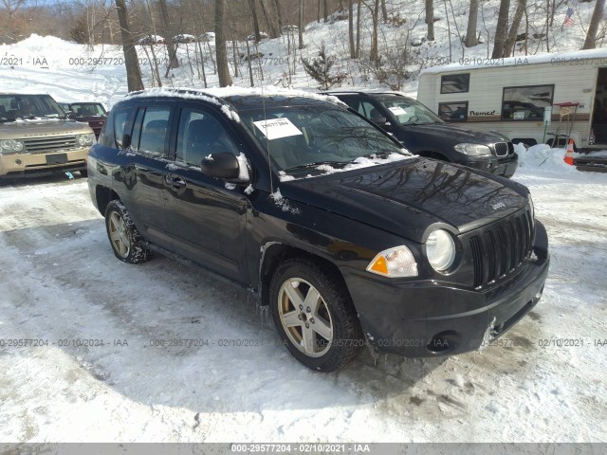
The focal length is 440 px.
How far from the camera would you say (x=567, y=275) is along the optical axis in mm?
4316

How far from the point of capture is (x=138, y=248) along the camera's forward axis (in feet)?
16.1

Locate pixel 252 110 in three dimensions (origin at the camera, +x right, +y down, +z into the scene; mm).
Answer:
(-414, -957, 3576)

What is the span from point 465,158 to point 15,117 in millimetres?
9518

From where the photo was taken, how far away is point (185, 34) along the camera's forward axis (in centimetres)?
3155

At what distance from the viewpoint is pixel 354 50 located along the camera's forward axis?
2994 cm

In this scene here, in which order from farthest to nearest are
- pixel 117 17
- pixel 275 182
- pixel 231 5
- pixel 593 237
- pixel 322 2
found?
pixel 322 2, pixel 231 5, pixel 117 17, pixel 593 237, pixel 275 182

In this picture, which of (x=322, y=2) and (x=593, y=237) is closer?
(x=593, y=237)

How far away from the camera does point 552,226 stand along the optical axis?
5.82 m

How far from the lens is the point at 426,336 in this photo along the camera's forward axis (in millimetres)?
2465

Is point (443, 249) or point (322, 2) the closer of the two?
point (443, 249)

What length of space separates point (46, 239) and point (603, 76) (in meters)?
13.9

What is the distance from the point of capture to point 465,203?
2.79 metres

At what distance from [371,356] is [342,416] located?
635 millimetres

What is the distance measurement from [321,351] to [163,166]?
226cm

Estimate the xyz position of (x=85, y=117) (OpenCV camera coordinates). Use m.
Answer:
(-7.48, -3.80, 15.05)

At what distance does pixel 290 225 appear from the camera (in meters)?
2.86

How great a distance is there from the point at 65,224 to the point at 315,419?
5678 millimetres

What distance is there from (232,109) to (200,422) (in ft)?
7.54

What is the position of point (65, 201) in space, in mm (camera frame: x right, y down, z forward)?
(-4414, -485, 8133)

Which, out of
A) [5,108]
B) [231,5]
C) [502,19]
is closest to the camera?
[5,108]

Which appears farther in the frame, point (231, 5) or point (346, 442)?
point (231, 5)

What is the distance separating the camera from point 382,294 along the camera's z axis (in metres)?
2.46
